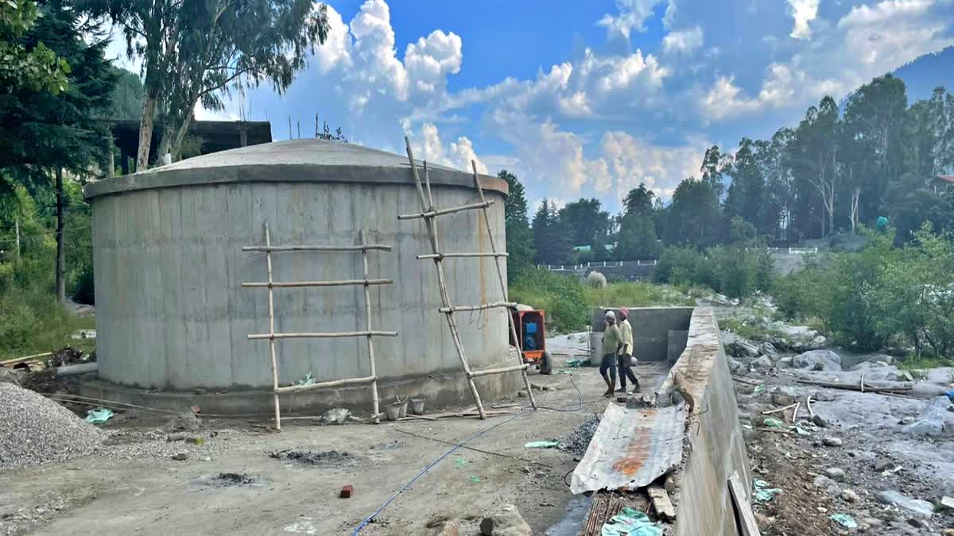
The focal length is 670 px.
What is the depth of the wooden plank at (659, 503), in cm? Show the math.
Edges: (653, 485), (670, 521)
Real size ≈ 25.5 cm
Apparent size = √((670 - 653)² + (521 - 485)²) = 40 px
Distance from the camera = focal length × real size / apparent size = 670 × 25.5 / 40 = 427.1 cm
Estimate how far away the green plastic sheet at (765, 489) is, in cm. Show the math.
Edges: (753, 491), (782, 491)
Real size ≈ 35.8 cm
Apparent size = 782 - 753 = 29 px
Distance from the camera = focal length × real size / apparent size = 670 × 35.8 / 29 = 827.1 cm
